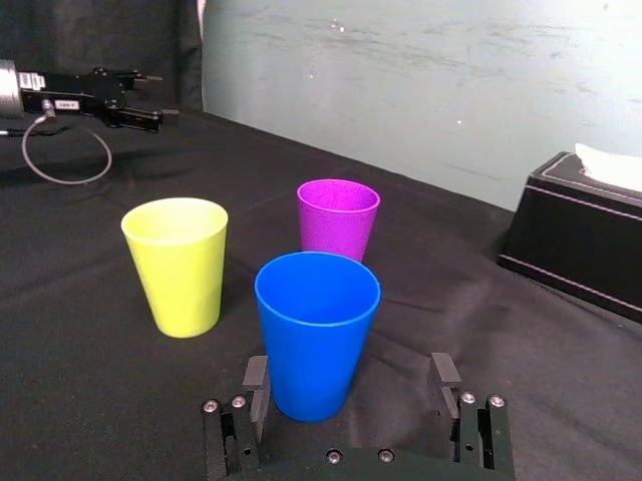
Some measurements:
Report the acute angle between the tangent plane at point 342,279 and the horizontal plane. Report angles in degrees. 79 degrees.
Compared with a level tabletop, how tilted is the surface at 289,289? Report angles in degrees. 80 degrees.
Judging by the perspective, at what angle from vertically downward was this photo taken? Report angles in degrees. 61 degrees.
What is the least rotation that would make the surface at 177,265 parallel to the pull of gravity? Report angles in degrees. 7 degrees.
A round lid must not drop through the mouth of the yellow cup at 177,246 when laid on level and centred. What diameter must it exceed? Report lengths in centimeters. 5.9 centimetres.
